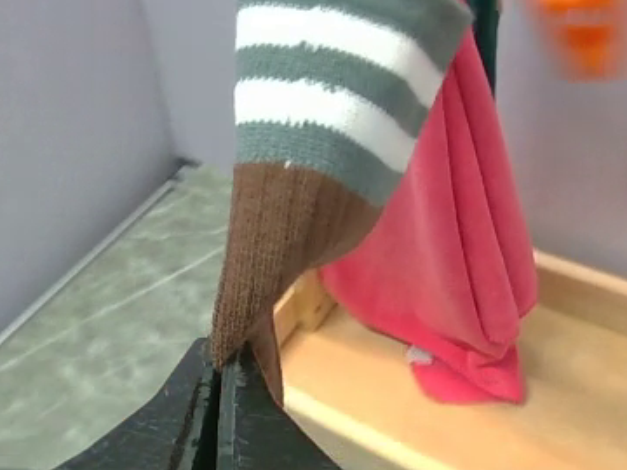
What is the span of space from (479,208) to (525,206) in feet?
0.670

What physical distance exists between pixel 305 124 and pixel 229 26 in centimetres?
56.9

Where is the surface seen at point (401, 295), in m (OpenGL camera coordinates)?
(0.064, -0.045, -0.513)

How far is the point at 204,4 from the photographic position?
67.9 cm

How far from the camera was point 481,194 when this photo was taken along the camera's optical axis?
0.424 m

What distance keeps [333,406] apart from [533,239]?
0.236 metres

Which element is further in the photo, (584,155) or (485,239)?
(584,155)

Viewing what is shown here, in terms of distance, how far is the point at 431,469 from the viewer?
1.554 feet

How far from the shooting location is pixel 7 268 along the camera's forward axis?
0.680 m

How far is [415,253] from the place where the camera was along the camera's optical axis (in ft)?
1.521

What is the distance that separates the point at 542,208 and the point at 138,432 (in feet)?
1.844

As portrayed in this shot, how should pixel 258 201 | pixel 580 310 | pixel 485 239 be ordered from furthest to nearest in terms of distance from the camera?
pixel 580 310 → pixel 485 239 → pixel 258 201

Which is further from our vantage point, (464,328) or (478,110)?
(464,328)

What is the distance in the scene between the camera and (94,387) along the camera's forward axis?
1.978 feet

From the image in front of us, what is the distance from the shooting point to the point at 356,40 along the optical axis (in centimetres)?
14.8

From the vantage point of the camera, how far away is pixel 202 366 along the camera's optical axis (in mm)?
122

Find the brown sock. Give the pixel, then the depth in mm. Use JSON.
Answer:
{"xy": [277, 214], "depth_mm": 144}

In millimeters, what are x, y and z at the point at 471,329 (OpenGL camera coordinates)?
(109, -66, -485)
